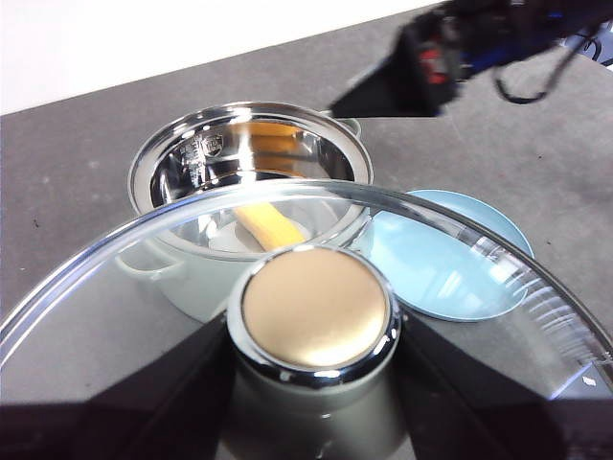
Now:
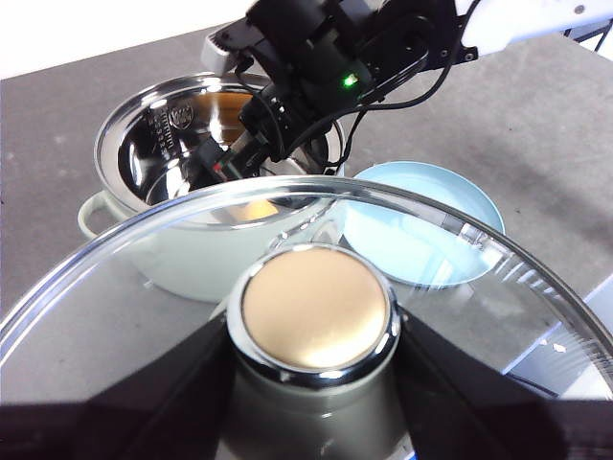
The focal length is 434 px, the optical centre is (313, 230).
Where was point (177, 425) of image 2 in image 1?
on the gripper
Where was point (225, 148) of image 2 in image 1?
[254, 175]
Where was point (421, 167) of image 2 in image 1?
[448, 195]
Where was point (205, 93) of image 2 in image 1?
[235, 123]
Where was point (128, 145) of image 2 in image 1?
[160, 174]
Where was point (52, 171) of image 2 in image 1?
[85, 195]
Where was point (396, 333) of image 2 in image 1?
on the gripper
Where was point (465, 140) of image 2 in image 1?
[493, 168]
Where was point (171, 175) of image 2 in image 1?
hidden
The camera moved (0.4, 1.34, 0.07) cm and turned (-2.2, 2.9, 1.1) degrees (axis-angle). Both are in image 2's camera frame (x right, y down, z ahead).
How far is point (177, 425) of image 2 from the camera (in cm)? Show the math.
In image 1: it moves with the camera, so can't triangulate
Depth ~ 8.4 cm
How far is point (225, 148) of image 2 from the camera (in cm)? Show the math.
In image 1: (254, 175)
Lens distortion: small
With the camera's turn undone = (254, 175) rotated by (2.2, -2.9, -1.1) degrees = (230, 159)
Shift in y = 159 - 148 = 11 px
Pixels from centre = 159 - 230 = -71 px
Depth = (focal length * move down - pixels from centre * move ahead) / shift = (434 * 1.34 - (-71) * 0.07) / 11 = (581.56 - (-4.97)) / 11 = 586.53 / 11 = 53.3 cm
